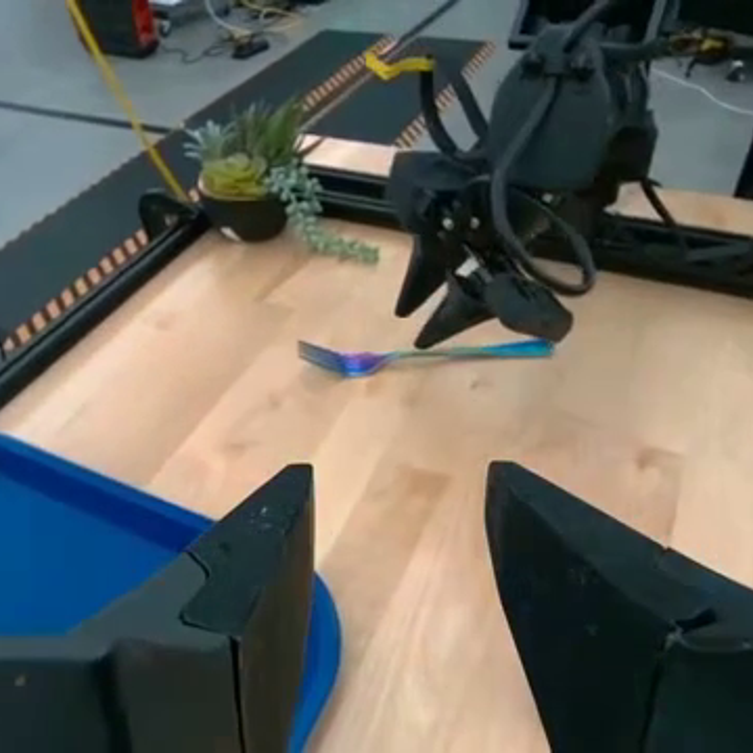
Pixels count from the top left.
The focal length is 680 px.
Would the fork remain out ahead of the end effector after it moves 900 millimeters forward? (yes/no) No
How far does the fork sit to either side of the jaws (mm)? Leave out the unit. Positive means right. -4
